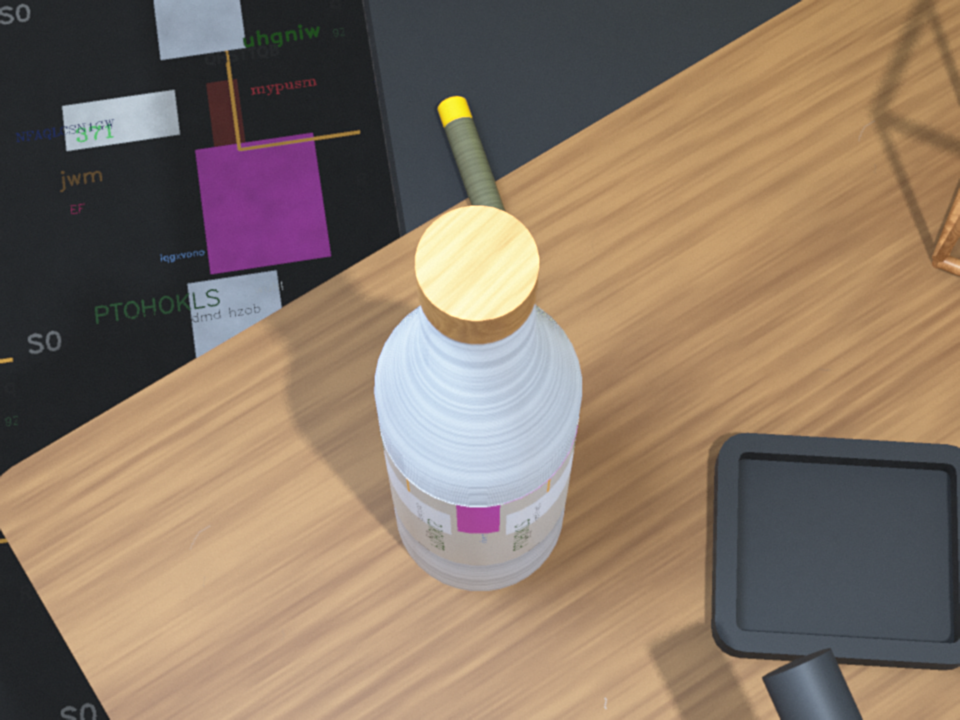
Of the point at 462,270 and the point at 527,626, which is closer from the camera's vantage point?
the point at 462,270

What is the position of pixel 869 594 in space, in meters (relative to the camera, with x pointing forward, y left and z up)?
(0.661, -0.136, -0.082)

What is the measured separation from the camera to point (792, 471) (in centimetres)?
67.6

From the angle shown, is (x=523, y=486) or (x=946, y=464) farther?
(x=946, y=464)

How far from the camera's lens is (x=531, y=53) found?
2.415ft

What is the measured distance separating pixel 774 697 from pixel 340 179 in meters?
1.262

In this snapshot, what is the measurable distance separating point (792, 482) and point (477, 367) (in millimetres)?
225

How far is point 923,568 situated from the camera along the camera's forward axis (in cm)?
66.4

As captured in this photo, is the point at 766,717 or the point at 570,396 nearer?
the point at 570,396

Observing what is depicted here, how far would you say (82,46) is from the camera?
179.9 cm

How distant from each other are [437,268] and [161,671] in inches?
10.17

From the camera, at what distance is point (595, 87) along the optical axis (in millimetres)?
731

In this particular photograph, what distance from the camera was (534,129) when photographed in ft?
2.380

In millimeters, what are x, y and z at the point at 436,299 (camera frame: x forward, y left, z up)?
(454, 10, 15)

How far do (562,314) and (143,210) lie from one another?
1104mm

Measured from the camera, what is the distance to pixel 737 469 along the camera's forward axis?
0.667 metres

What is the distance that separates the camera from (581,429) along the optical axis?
68.5cm
